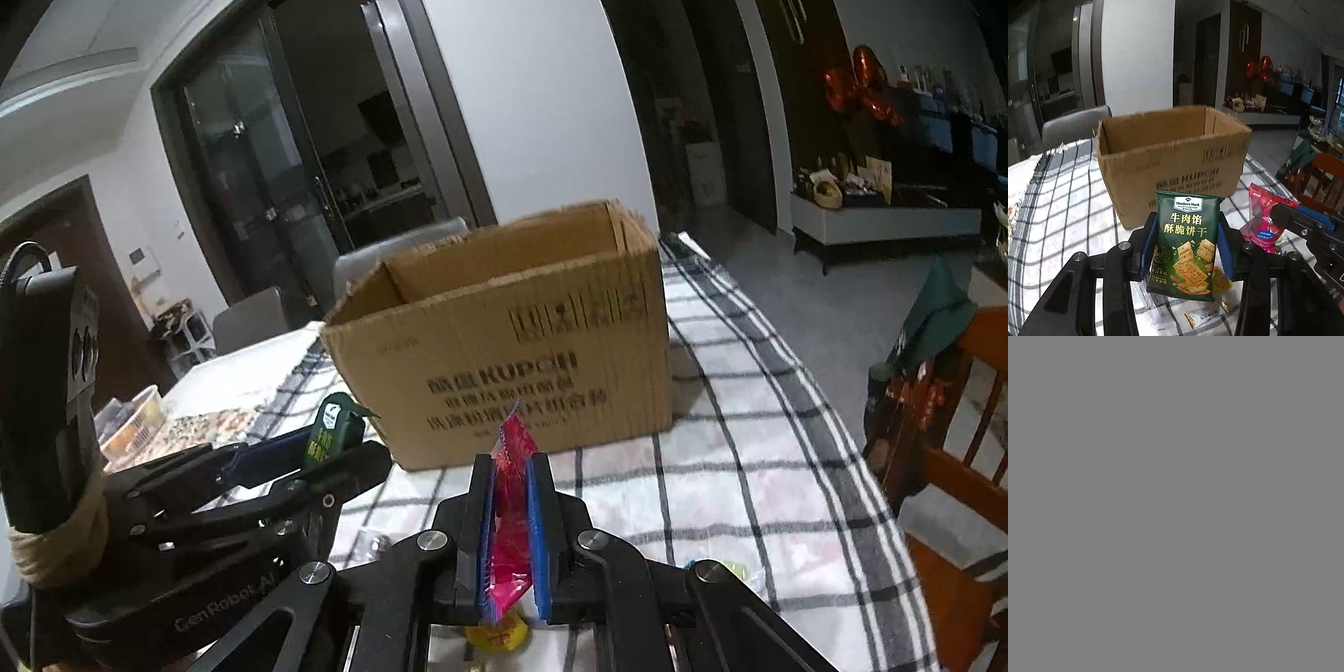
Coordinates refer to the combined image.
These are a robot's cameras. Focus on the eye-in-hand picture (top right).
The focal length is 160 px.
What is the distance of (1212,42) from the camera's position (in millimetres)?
2129

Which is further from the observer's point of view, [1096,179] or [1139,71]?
[1139,71]

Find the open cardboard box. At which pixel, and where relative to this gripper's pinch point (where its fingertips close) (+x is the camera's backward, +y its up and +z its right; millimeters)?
(1172,158), offset (-73, 54, -12)

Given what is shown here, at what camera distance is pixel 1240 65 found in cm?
197.9

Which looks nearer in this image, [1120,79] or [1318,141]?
[1120,79]

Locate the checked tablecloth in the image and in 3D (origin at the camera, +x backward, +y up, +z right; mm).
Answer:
(1066,217), at (-272, -102, -238)

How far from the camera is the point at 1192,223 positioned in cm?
10.3

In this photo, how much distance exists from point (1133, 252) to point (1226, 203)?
0.27 m

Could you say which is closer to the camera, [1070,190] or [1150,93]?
[1070,190]

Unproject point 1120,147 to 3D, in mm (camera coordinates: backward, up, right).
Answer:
(-314, 43, -116)

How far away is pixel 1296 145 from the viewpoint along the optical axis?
1555 millimetres

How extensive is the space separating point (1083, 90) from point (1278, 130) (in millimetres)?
3276

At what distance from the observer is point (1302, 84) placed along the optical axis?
2.38m

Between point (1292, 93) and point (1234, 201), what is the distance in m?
3.57

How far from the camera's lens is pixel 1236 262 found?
0.209ft

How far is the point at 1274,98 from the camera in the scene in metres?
2.40

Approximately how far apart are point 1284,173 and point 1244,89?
2.33 meters

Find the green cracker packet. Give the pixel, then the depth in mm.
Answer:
[1185, 246], 99 mm

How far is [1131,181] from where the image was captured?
198 millimetres

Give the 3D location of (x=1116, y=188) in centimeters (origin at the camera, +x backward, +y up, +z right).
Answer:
(-19.5, -2.6, -7.8)
